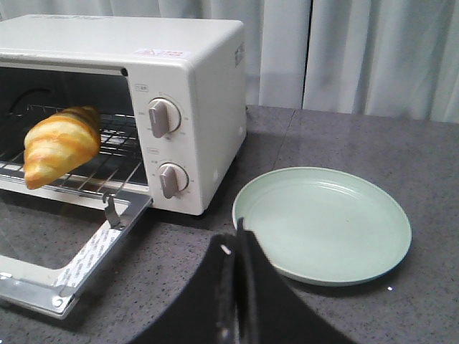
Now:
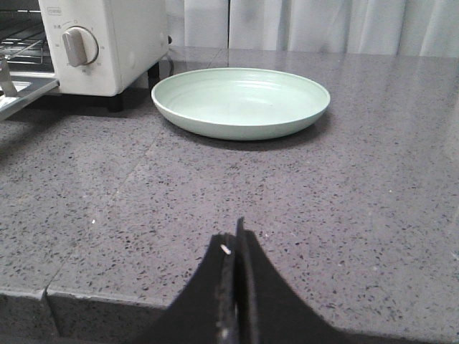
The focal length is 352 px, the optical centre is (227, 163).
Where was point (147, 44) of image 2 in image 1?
[228, 149]
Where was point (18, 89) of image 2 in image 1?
[119, 214]
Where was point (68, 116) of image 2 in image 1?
[158, 224]
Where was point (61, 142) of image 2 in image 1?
[154, 265]
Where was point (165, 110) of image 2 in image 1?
hidden
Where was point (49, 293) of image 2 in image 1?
out of view
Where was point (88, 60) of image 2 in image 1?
[179, 189]
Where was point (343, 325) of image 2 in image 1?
out of view
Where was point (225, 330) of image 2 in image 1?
on the gripper
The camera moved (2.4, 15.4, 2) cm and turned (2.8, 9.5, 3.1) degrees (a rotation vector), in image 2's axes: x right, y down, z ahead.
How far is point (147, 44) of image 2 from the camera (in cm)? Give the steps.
Match in image 1: (228, 149)
Lens distortion: small
Corrected for the turn = (228, 149) rotated by (-2.8, -9.5, -3.1) degrees = (169, 168)
Parallax in y = 168 - 44 = 124 px
Pixels from centre = 168 - 163 = 5 px
Depth = (focal length * move down - pixels from centre * move ahead) / parallax = (352 * 15.4 - 5 * 2) / 124 = (5420.8 - 10) / 124 = 5410.8 / 124 = 43.6 cm
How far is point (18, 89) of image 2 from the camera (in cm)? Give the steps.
Match in image 1: (119, 214)
Lens distortion: small
Corrected for the turn = (119, 214) rotated by (-2.8, -9.5, -3.1) degrees = (53, 244)
Parallax in y = 244 - 89 = 155 px
Pixels from centre = 244 - 163 = 81 px
Depth = (focal length * move down - pixels from centre * move ahead) / parallax = (352 * 15.4 - 81 * 2) / 155 = (5420.8 - 162) / 155 = 5258.8 / 155 = 33.9 cm
